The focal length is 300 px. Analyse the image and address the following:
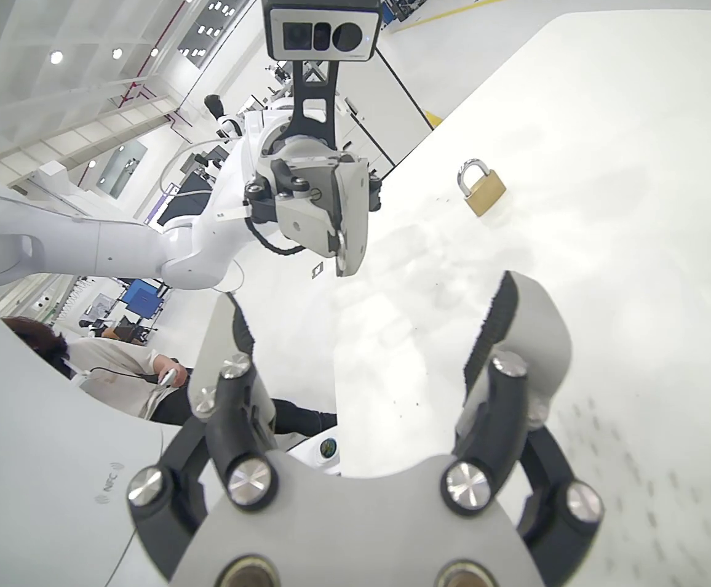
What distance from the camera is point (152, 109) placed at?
185.88 inches

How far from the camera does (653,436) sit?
6.21 inches

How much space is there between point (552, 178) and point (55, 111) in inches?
245.84

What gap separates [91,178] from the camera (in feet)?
14.803

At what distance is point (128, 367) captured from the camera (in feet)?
3.708

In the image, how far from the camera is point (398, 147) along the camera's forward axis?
2266mm

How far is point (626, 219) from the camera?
23.0cm

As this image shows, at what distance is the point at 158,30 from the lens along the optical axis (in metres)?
4.252

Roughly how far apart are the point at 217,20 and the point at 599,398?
665.0cm

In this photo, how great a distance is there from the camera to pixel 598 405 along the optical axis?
0.184m

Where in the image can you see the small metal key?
(340,242)

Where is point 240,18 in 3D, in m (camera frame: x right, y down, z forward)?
(-1.869, -4.496, 4.368)

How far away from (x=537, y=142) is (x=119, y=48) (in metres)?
6.516

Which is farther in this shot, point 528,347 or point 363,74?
point 363,74

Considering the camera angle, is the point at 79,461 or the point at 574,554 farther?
the point at 79,461

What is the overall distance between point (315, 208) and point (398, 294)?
0.256 m

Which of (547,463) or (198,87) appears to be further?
(198,87)

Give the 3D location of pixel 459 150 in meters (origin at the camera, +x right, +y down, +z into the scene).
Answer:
(0.167, -0.229, 0.465)
